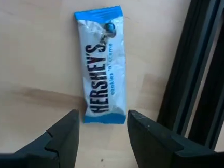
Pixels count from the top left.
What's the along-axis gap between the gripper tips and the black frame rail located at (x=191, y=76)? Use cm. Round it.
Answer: 5
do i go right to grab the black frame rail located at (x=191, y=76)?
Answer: yes
